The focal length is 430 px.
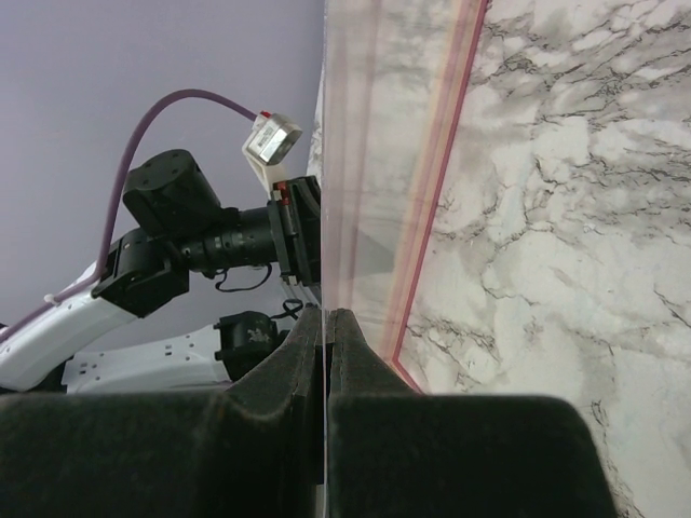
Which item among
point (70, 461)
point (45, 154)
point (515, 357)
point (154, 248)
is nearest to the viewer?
point (70, 461)

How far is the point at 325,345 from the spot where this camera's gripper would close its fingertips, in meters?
0.045

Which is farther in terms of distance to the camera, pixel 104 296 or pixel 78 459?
pixel 104 296

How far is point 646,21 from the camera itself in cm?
21.5

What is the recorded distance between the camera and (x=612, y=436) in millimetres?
222

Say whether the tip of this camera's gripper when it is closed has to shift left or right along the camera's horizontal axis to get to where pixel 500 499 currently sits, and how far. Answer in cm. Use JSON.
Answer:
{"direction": "right", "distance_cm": 1.7}

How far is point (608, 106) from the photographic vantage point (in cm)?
23.2

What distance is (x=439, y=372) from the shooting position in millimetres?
367

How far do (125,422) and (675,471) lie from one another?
0.814ft

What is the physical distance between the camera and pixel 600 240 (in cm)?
23.3

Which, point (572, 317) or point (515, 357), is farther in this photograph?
point (515, 357)

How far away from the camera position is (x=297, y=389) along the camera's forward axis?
78 mm

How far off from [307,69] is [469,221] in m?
0.537

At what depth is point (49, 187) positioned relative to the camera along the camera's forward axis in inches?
26.63

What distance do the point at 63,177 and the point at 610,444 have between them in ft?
2.590

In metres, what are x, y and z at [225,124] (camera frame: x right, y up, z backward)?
(-0.214, 0.238, -0.734)

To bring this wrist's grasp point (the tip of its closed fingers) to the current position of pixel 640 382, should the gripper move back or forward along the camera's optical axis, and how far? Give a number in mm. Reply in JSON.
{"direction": "forward", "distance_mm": 61}

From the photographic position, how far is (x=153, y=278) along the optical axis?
40.7cm

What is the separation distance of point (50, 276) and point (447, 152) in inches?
27.74

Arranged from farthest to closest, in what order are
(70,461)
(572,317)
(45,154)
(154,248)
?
(45,154) → (154,248) → (572,317) → (70,461)

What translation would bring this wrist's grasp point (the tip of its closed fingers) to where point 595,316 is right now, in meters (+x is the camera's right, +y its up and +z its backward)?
(0.144, -0.011, -0.085)

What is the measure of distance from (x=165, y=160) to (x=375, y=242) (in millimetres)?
207

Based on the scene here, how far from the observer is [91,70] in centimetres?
64.4

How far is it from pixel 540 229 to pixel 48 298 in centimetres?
46.9

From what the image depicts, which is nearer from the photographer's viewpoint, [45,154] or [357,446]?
[357,446]

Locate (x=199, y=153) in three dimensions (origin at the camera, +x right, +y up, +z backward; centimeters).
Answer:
(-26.0, 18.8, -73.7)

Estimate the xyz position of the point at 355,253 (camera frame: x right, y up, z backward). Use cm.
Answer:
(0.7, 0.8, -42.1)
